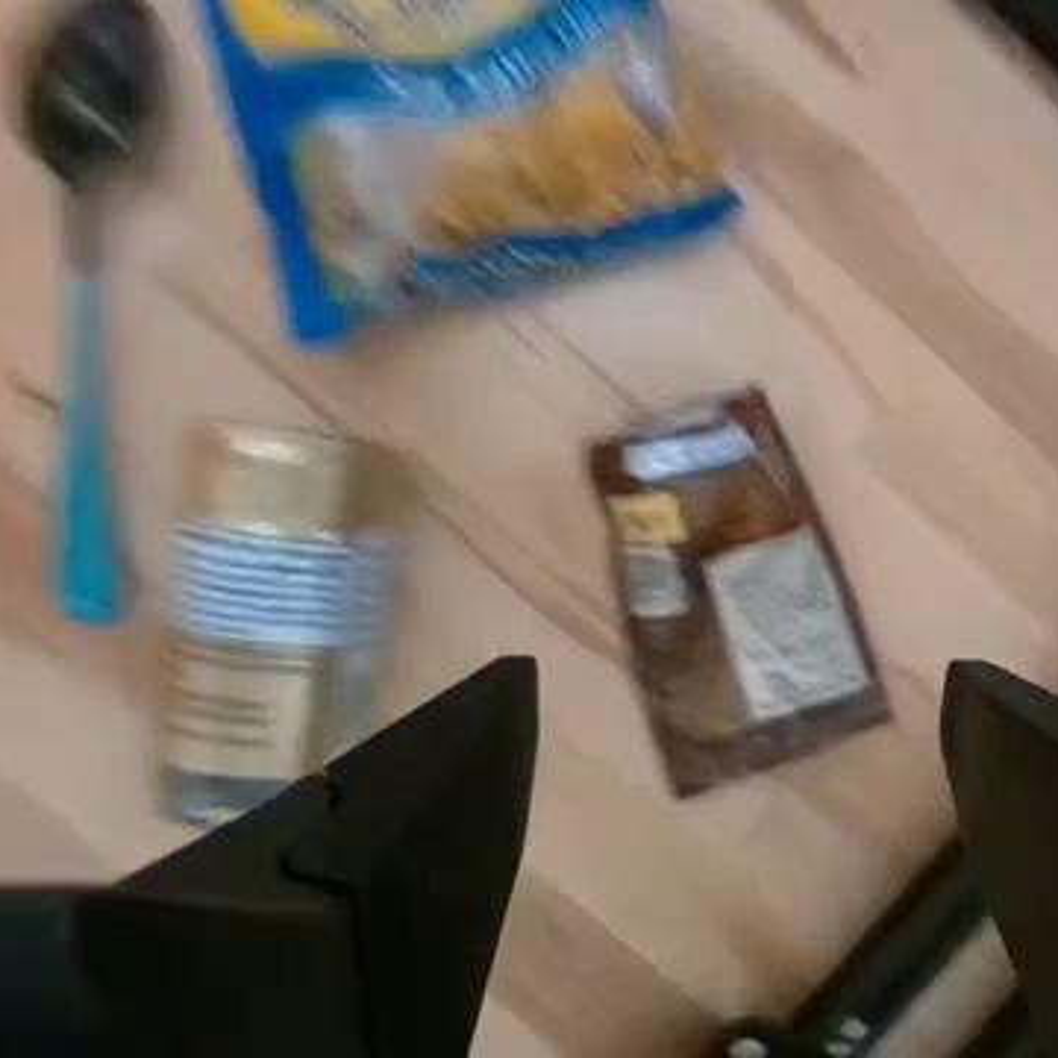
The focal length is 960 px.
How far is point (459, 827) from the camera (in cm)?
7.8
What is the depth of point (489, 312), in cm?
31.2
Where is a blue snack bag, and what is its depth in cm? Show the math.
Location: (459, 133)
Edges: (250, 178), (670, 55)
Span in the image = √((670 − 250)² + (178 − 55)²) = 438 px
Real span ≈ 12.8 cm
Depth = focal length × real span ÷ span in the image = 960 × 12.8 ÷ 438 = 28.1 cm
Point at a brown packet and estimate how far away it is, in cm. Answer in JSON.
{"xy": [736, 589], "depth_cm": 31.6}
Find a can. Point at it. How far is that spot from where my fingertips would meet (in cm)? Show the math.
Where the fingertips would meet: at (743, 692), depth ≈ 10.9 cm
Can: at (254, 615), depth ≈ 25.6 cm
Ahead = object depth − fingertip depth = 25.6 − 10.9 = 14.7 cm
Right of the fingertips ≈ -11.7 cm
Down from the fingertips ≈ 0.5 cm
Distance = √(ahead² + right² + down²) = √(14.7² + (-11.7)² + 0.5²) = 18.8 cm
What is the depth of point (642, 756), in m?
0.324
